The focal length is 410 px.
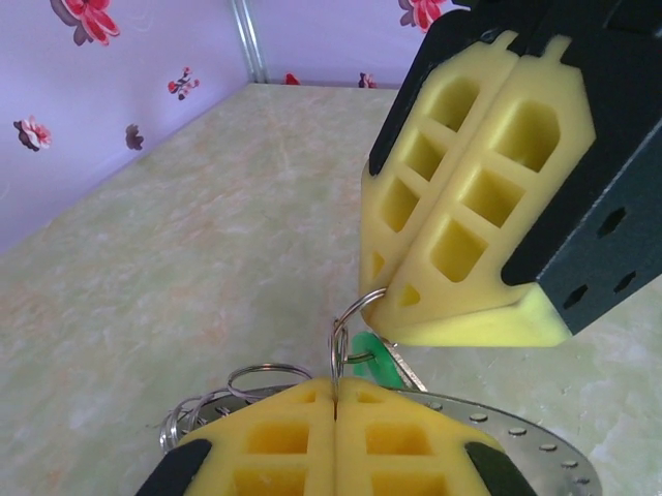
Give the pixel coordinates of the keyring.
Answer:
(339, 346)

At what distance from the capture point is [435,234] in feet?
0.263

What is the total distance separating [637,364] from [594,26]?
0.970ft

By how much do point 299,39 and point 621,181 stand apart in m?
0.822

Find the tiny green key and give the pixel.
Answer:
(372, 362)

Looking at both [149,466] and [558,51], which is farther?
[149,466]

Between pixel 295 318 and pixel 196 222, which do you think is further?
pixel 196 222

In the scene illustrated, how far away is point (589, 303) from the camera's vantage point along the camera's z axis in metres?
0.079

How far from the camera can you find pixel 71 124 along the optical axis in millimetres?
574

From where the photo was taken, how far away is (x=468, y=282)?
0.240 ft

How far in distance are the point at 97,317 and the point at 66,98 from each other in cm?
35.1

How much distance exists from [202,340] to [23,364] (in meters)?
0.171

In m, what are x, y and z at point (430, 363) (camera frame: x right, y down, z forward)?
(0.074, 0.086, 0.301)

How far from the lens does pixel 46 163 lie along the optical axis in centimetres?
55.6

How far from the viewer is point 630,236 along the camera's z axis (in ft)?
0.226

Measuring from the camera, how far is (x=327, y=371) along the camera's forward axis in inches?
12.27

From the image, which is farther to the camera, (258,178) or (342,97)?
(342,97)

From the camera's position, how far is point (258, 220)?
47.1 cm

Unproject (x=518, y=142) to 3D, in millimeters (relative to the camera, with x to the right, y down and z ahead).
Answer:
(34, -19, 74)
